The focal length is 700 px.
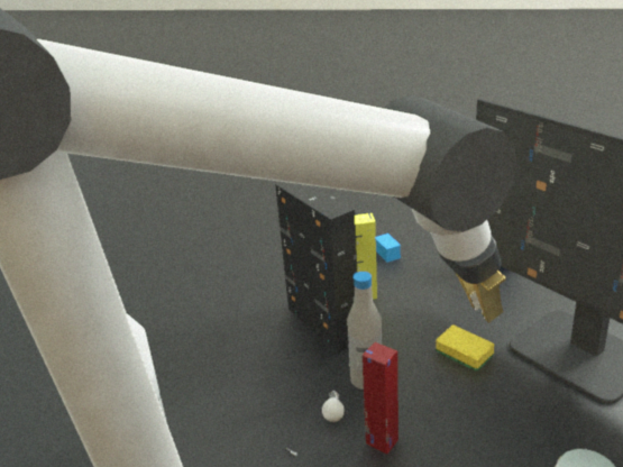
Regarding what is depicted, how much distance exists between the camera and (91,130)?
0.50 m

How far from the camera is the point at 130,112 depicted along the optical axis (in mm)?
505

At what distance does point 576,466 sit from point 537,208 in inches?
18.45

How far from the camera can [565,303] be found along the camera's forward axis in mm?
1469

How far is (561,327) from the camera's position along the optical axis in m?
1.39

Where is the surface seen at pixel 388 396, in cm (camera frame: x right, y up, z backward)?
(12.1, -25.6, -110.1)

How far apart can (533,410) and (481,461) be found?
0.15 meters

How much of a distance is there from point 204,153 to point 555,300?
3.697 feet

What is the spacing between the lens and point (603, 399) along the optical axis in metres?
1.22

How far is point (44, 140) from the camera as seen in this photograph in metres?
0.47

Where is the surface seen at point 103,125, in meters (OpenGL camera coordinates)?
(-0.151, 0.079, -0.500)

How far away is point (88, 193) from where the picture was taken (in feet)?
6.82

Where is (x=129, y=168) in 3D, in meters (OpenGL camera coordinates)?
(-0.585, 0.208, -2.214)

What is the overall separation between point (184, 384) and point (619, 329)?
0.85 metres

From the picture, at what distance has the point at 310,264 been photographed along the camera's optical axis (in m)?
1.35

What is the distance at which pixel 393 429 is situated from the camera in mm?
1150
